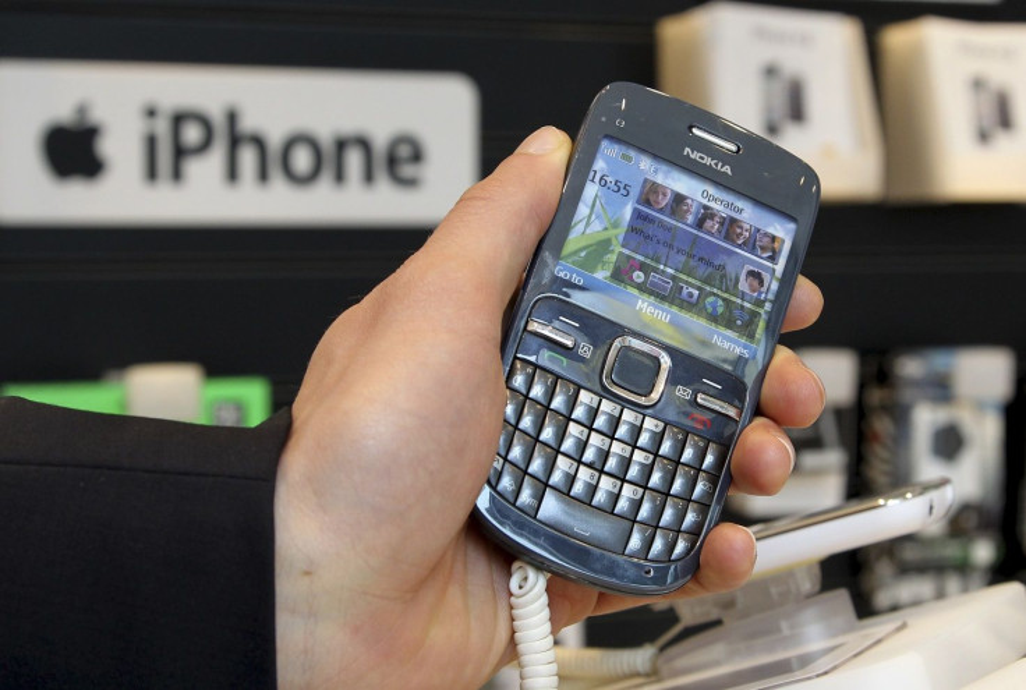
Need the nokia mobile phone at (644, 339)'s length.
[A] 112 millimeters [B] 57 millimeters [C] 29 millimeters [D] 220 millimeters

A

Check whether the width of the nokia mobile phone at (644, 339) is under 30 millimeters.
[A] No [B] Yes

A

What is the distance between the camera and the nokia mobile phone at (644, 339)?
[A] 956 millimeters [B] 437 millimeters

B

